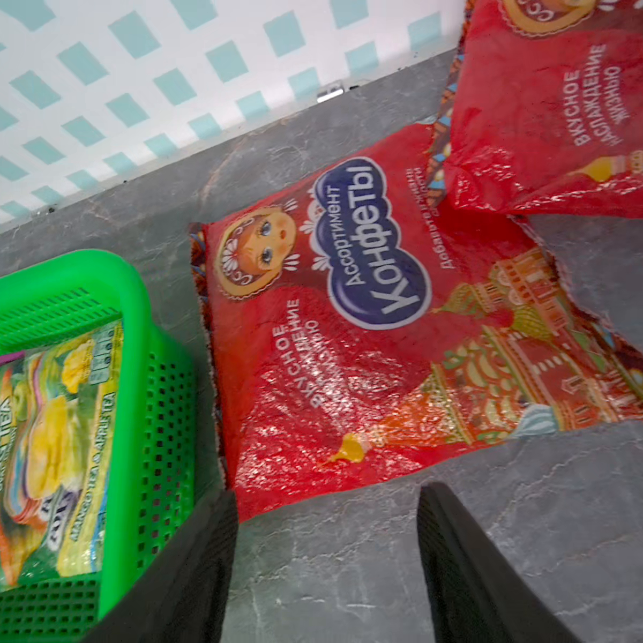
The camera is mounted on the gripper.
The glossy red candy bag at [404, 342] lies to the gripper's right.
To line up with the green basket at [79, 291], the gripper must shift left.
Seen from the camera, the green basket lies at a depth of 24 centimetres.
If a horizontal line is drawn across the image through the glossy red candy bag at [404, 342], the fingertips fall below it.
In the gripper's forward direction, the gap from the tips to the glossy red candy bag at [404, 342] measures 11 centimetres.
